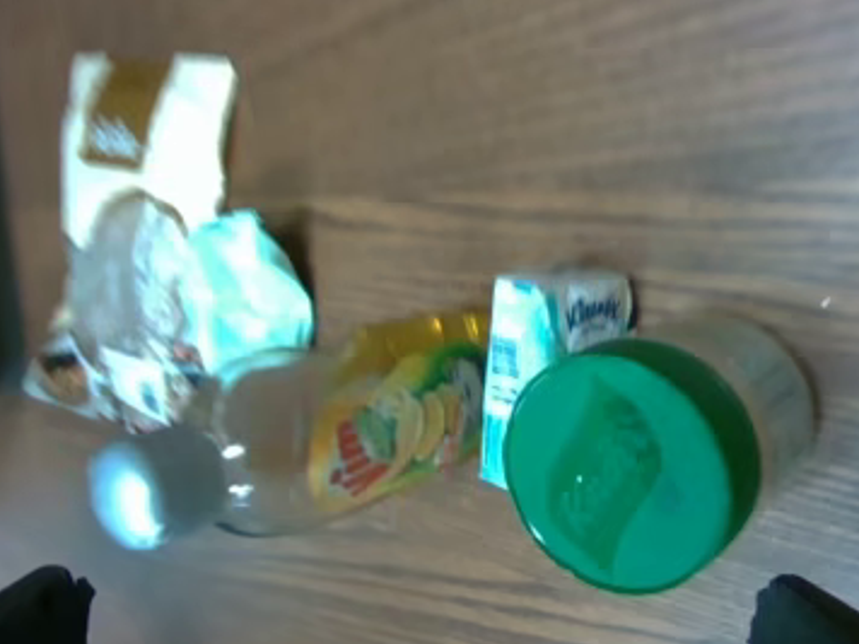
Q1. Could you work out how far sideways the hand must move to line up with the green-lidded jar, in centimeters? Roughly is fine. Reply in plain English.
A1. The sideways correction needed to align the end effector with the green-lidded jar is 6 centimetres right.

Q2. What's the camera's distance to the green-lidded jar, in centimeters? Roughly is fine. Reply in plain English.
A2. By my estimate, the green-lidded jar is 20 centimetres from the camera.

